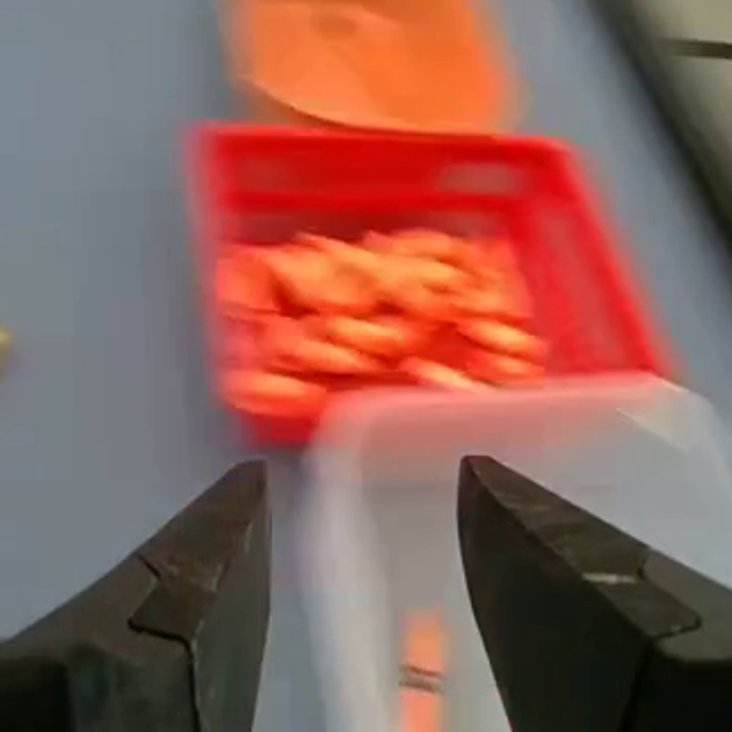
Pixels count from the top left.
With the orange crayon @ x=415, y=676 as the fixed target, is the red bin @ x=381, y=313 moved down or up in the image?
(1) down
(2) up
(1) down
Does the claw lie to the left of the orange crayon @ x=415, y=676 here?
(1) Yes
(2) No
(1) Yes
Is the red bin @ x=381, y=313 to the right of the robot's fingers?
(1) No
(2) Yes
(2) Yes
